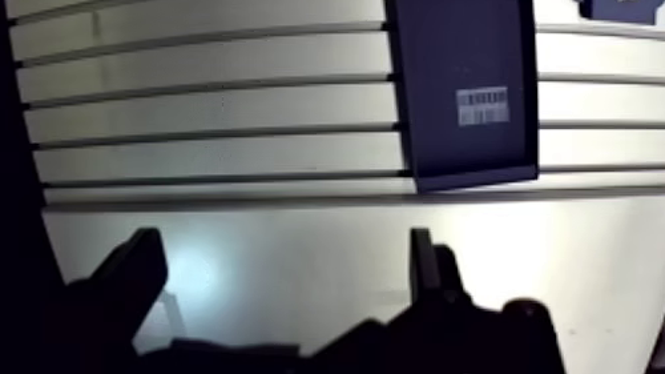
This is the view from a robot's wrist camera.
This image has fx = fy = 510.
### I need the width of the small white label.
3.4 cm.

